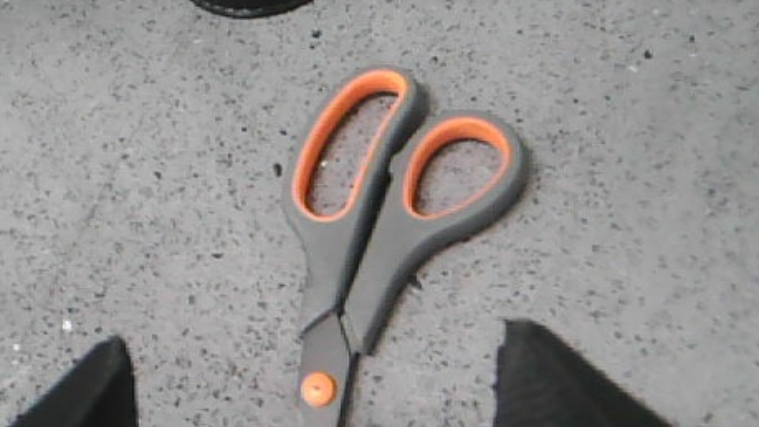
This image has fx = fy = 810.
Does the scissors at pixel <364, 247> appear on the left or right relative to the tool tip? Right, as far as I can tell.
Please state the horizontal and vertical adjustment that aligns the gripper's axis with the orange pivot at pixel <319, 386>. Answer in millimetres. It's 1 mm to the right and 72 mm down in the gripper's frame.
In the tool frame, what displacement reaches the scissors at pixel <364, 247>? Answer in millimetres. Using the gripper's own axes, the move from the fingertips to the scissors at pixel <364, 247> is 16 mm to the right, 45 mm down and 139 mm forward.
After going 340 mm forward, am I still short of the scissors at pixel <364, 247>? No.
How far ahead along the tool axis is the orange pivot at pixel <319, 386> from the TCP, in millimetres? The orange pivot at pixel <319, 386>: 102 mm.
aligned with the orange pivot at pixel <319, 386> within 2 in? No.
